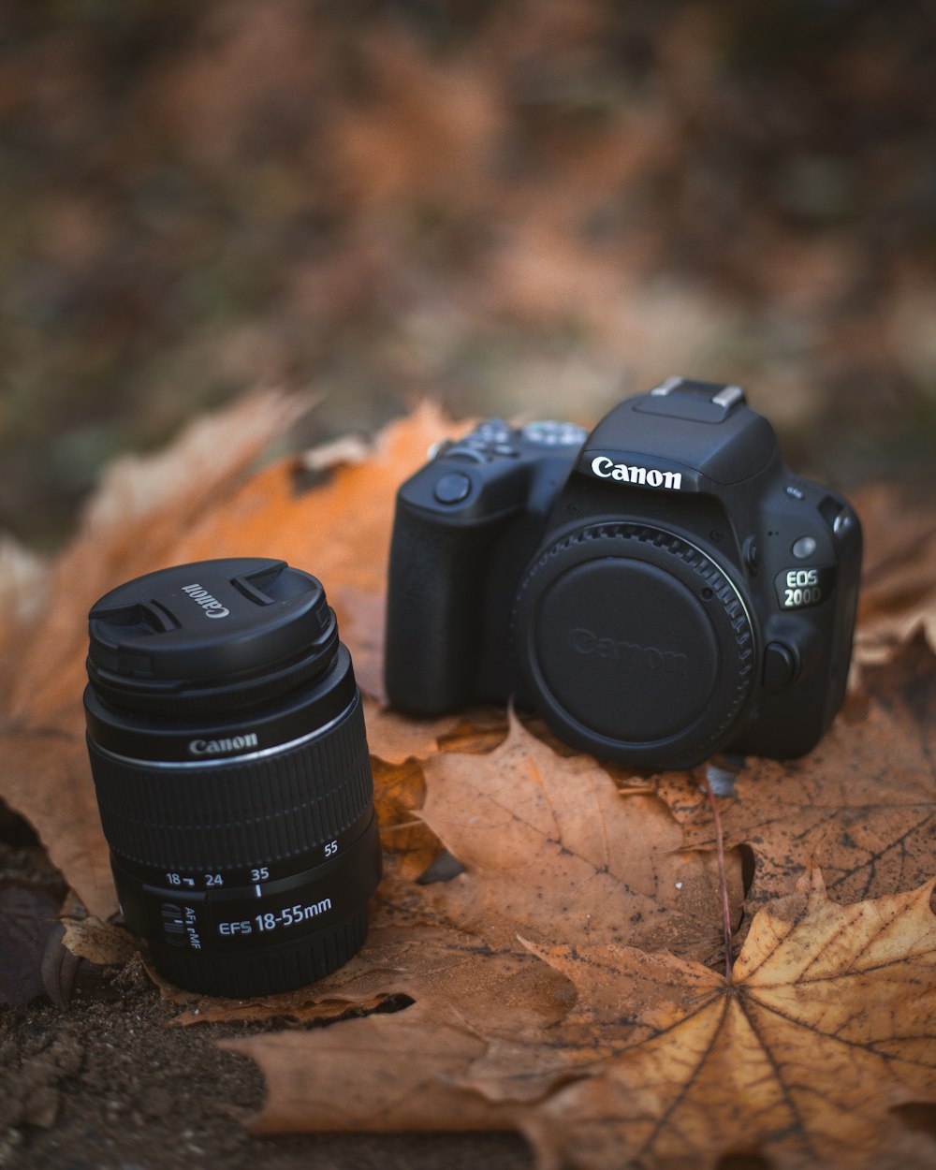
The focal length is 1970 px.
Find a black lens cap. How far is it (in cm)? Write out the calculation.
Location: (210, 636)
Opposite edges: (88, 658), (333, 616)
Apparent size = √((333 - 88)² + (658 - 616)²) = 249 px
Actual size ≈ 5.9 cm
Distance = focal length × actual size / apparent size = 1970 × 5.9 / 249 = 46.7 cm
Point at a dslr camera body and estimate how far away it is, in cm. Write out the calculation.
Location: (628, 581)
Opposite edges: (389, 564), (856, 603)
Apparent size = √((856 - 389)² + (603 - 564)²) = 469 px
Actual size ≈ 12.5 cm
Distance = focal length × actual size / apparent size = 1970 × 12.5 / 469 = 52.5 cm
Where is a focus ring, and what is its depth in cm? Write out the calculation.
Location: (235, 801)
Opposite edges: (102, 823), (371, 781)
Apparent size = √((371 - 102)² + (823 - 781)²) = 272 px
Actual size ≈ 6.5 cm
Distance = focal length × actual size / apparent size = 1970 × 6.5 / 272 = 47.1 cm
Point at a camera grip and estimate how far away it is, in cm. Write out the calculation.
Location: (434, 612)
Opposite edges: (427, 712), (441, 523)
Apparent size = √((441 - 427)² + (712 - 523)²) = 190 px
Actual size ≈ 5.3 cm
Distance = focal length × actual size / apparent size = 1970 × 5.3 / 190 = 55.0 cm
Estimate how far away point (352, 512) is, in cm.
63.3
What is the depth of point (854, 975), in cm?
46.2
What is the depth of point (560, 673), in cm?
53.5
